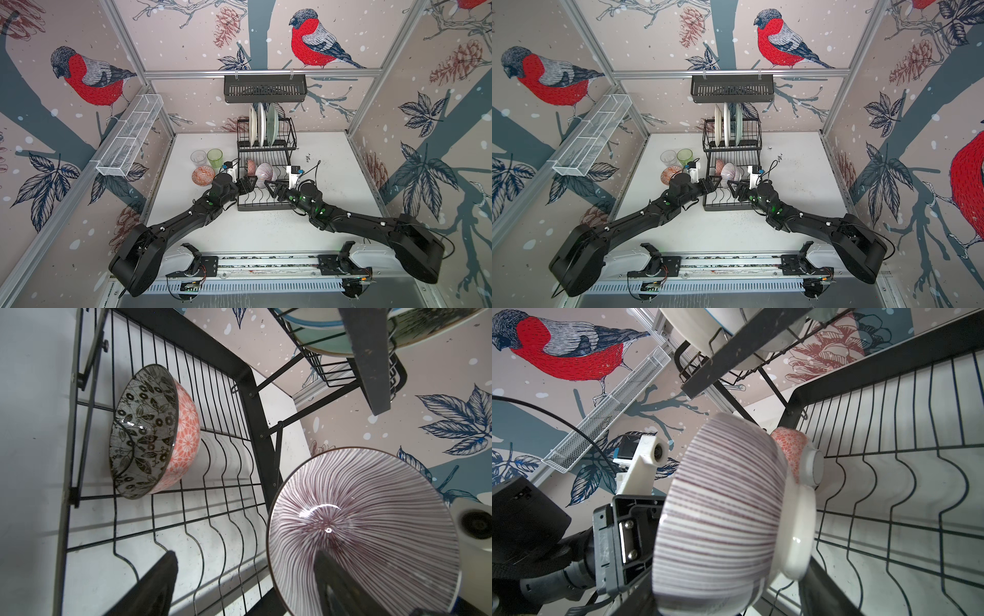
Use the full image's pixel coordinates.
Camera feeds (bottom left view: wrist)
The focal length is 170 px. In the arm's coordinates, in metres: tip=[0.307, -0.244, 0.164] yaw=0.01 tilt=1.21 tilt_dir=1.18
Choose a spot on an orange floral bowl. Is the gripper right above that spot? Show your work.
Orange floral bowl: at (157, 430)
Going straight down, the gripper lands at: (140, 568)
Offset right in the image ~ -0.034 m (measured parallel to the ground, though from here the point appears right of the landing spot)
Offset up in the image ~ 0.133 m
Image right, in the arm's axes = (cos(yaw), sin(yaw)) = (cos(0.01), sin(0.01)) = (1.000, 0.010)
Image up, in the arm's axes = (-sin(yaw), cos(yaw)) = (-0.010, 1.000)
Move = offset right * image right + offset up * image up = -0.034 * (1.000, 0.010) + 0.133 * (-0.010, 1.000) = (-0.035, 0.133) m
New position = tip + move = (0.307, -0.244) + (-0.035, 0.133) = (0.272, -0.111) m
Length of the move = sqrt((-0.035)**2 + 0.133**2) = 0.138 m
Lined up (within 0.02 m)? 0.138 >= 0.02, so no
